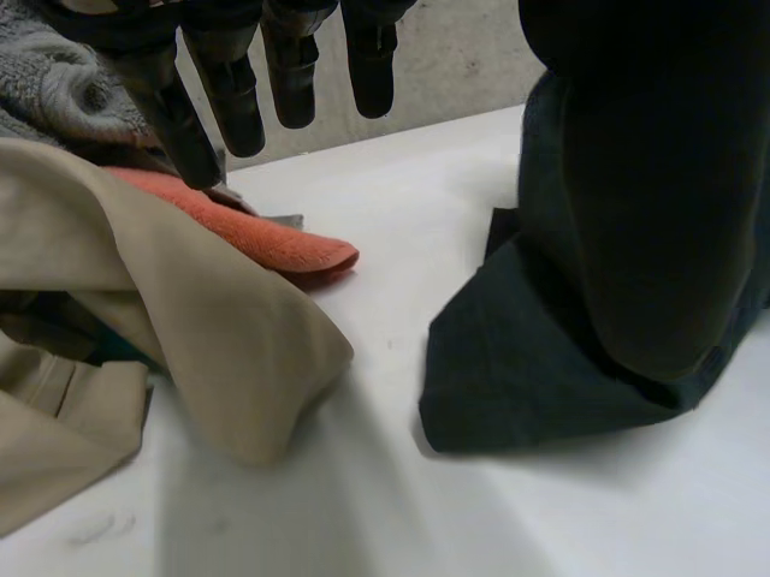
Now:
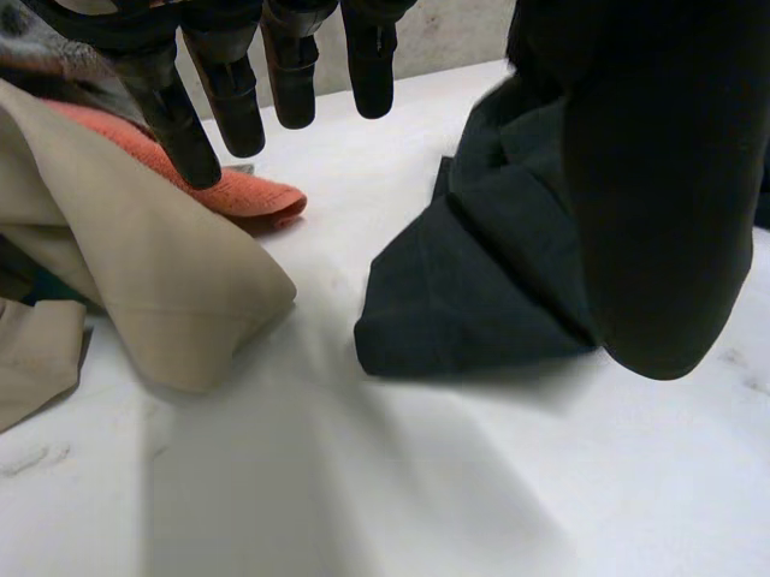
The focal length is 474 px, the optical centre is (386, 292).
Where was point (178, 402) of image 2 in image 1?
[239, 471]
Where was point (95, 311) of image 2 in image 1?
[156, 370]
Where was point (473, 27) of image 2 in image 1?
[514, 70]
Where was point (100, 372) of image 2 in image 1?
[161, 433]
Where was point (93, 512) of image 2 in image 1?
out of view
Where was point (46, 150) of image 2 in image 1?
[123, 225]
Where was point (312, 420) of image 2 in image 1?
[376, 498]
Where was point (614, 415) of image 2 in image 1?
[704, 507]
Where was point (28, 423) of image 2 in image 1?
[93, 489]
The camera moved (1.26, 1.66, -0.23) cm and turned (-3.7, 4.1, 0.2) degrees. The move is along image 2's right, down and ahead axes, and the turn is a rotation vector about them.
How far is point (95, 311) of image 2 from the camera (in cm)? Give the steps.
Match in image 1: (156, 370)
Lens distortion: small
With the camera's turn undone = (156, 370) rotated by (3.7, -4.1, -0.2) degrees = (115, 342)
Disparity in y = 342 - 311 = 31 px
Pixels from centre = 342 - 292 = 50 px
Depth = (focal length · move down - pixels from centre · move ahead) / disparity = (474 · 1.66 - 50 · (-0.23)) / 31 = (786.84 - (-11.5)) / 31 = 798.34 / 31 = 25.8 cm
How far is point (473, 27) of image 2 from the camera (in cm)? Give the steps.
Match in image 1: (514, 70)
Lens distortion: small
With the camera's turn undone = (514, 70) rotated by (3.7, -4.1, -0.2) degrees = (481, 35)
Disparity in x = 481 - 473 = 8 px, too small to triangulate
Depth ≈ 77.2 cm
